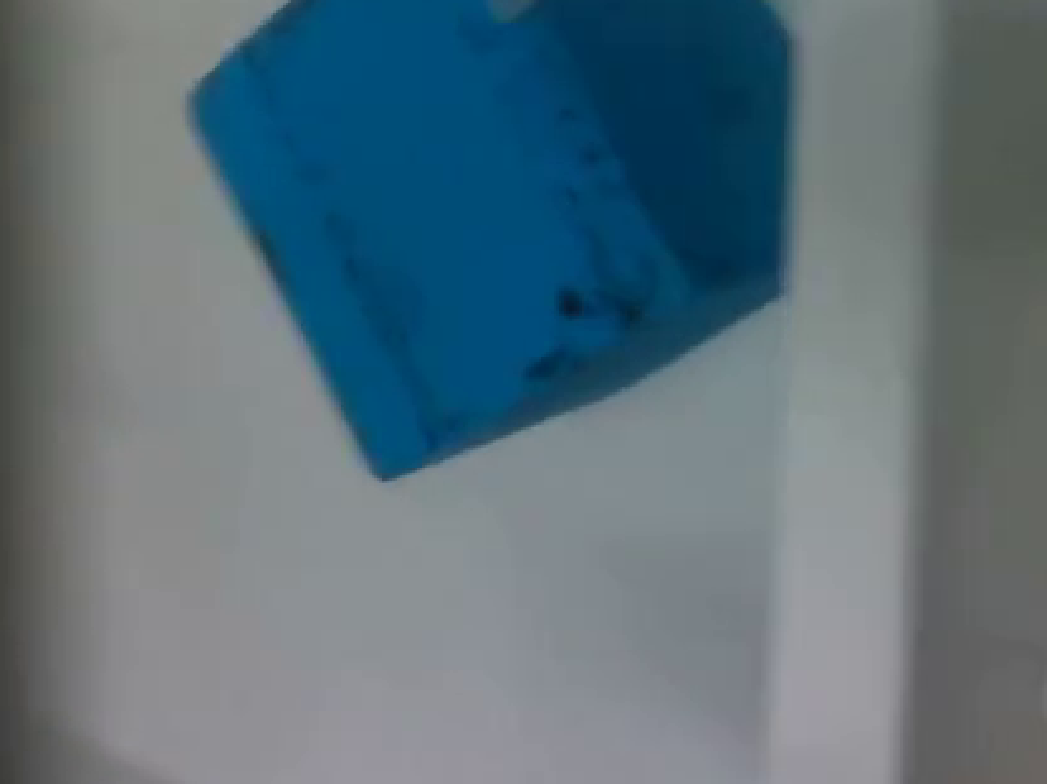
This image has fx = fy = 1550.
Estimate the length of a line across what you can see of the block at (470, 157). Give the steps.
Real span ≈ 7.0 cm
Edge pixels: (266, 263), (770, 4)
Apparent span = √((770 − 266)² + (263 − 4)²) = 567 px
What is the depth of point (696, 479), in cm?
22.5
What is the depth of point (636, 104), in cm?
16.2
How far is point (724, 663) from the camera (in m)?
0.225
